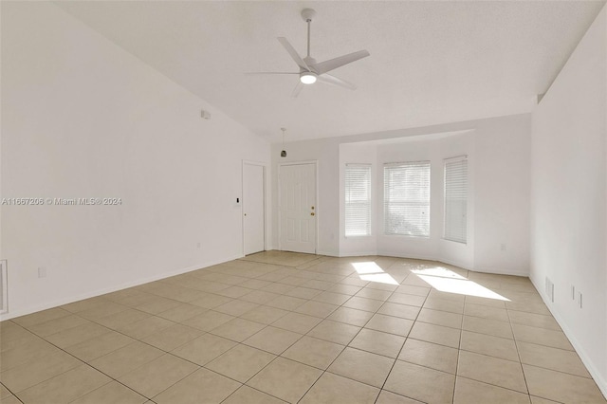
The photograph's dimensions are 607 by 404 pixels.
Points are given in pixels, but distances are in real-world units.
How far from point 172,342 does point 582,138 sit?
3.96 m

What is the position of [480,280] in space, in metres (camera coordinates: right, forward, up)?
(2.73, 4.62, -1.21)

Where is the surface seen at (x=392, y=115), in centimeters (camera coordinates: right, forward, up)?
(153, 517, 150)

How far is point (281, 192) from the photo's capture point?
721cm

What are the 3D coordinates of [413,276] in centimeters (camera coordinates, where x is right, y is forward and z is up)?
(178, 488, -121)

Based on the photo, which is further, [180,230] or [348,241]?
[348,241]

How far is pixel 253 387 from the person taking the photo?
2096 mm

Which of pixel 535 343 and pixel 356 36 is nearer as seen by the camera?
pixel 535 343

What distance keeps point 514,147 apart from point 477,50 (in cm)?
224

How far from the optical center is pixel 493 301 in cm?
374

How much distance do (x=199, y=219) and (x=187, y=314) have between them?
2360 mm

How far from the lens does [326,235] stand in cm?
659

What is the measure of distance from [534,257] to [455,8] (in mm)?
3708

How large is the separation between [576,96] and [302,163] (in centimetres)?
487

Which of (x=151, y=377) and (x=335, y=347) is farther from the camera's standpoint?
(x=335, y=347)

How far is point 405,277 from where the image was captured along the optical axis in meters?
4.83

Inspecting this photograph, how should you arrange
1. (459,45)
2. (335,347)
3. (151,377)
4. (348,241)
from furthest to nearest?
(348,241) → (459,45) → (335,347) → (151,377)

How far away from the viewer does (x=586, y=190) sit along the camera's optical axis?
2.39m

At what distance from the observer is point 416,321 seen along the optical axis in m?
3.17

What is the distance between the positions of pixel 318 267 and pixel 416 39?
387 centimetres

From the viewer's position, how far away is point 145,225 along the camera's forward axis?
4.62 metres

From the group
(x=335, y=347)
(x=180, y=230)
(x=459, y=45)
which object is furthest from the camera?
(x=180, y=230)

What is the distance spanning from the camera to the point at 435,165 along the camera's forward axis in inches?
232
